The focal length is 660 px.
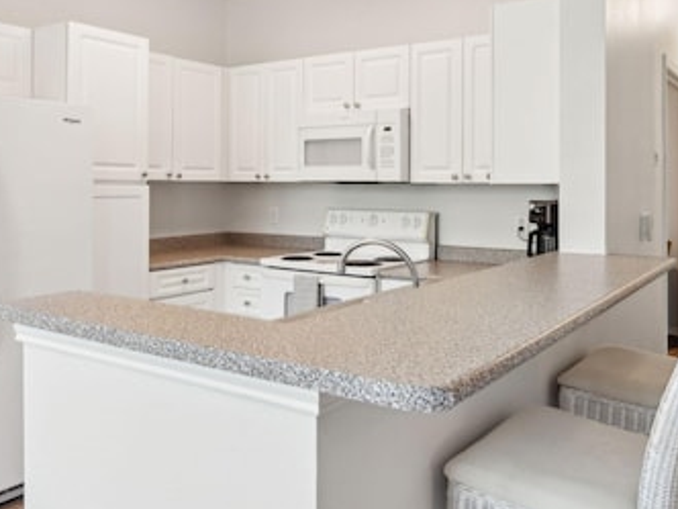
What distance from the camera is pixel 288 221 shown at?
15.3 feet

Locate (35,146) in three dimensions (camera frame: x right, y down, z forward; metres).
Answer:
(-1.24, -0.46, 2.79)

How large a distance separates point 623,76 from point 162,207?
121 inches

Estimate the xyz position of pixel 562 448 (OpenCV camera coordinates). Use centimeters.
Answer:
(45, 39, 134)

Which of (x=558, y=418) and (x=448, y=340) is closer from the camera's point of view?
(x=448, y=340)

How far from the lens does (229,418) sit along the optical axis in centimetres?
118

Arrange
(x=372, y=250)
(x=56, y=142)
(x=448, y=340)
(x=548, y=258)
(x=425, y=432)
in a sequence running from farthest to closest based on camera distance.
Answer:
1. (x=372, y=250)
2. (x=56, y=142)
3. (x=548, y=258)
4. (x=425, y=432)
5. (x=448, y=340)

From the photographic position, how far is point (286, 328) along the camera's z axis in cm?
126

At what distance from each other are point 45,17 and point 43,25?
0.09 m

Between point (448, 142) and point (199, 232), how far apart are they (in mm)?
2104

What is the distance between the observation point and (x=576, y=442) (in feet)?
4.48

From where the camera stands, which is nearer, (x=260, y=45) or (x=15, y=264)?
(x=15, y=264)

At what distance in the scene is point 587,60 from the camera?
2368mm

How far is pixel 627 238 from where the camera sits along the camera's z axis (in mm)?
2713

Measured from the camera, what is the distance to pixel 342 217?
424cm

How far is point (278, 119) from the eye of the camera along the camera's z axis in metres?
4.17

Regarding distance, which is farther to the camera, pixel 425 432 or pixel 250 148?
pixel 250 148

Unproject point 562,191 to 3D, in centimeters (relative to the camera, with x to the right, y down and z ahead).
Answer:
(88, -25, 250)

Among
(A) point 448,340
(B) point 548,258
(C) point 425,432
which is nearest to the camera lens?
(A) point 448,340

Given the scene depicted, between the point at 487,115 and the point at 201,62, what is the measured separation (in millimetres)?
2201

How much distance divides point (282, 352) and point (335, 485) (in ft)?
0.78

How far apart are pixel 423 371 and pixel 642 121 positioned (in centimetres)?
244

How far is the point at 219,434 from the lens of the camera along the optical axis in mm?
1200
